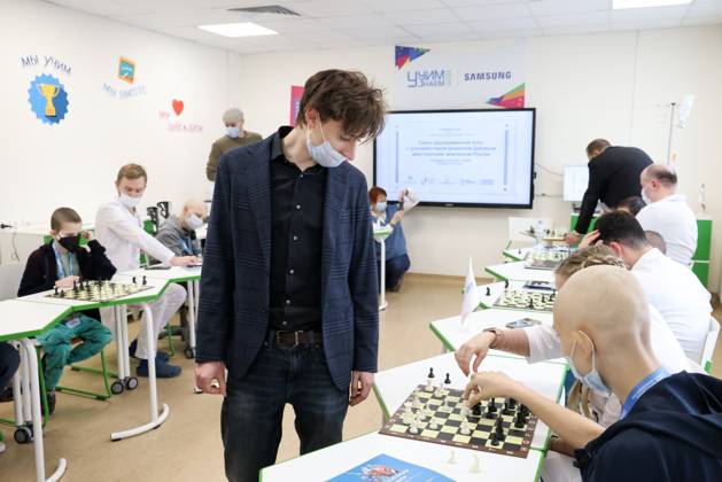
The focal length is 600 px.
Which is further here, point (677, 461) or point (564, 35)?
point (564, 35)

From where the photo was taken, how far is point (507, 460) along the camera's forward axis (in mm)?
1436

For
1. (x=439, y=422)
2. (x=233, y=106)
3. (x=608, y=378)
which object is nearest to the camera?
(x=608, y=378)

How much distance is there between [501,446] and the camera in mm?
1490

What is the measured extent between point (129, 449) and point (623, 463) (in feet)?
9.52

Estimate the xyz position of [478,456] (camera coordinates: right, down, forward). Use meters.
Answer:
(0.28, 0.51, 1.43)

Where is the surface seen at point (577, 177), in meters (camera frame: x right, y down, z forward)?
(2.41, -0.71, 6.70)

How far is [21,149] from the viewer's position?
508 centimetres

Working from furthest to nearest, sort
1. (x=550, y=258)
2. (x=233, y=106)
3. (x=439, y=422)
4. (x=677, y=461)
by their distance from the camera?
(x=233, y=106) → (x=550, y=258) → (x=439, y=422) → (x=677, y=461)

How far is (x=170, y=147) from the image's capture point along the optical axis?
685 centimetres

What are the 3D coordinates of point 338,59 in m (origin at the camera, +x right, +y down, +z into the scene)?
(-0.29, -2.31, 7.64)

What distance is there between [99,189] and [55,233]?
91.3 inches

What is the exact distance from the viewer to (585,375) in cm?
135

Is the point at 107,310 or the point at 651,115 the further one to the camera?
the point at 651,115

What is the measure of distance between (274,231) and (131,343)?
3.53 metres

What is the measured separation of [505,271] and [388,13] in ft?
9.82

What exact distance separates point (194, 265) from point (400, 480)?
10.5 feet

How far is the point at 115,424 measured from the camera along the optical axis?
11.5 ft

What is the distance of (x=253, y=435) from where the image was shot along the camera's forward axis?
1.75 m

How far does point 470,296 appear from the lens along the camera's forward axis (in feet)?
7.89

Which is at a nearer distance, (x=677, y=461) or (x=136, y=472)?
(x=677, y=461)

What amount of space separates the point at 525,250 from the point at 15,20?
459 centimetres

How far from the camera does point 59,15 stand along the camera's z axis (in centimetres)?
538
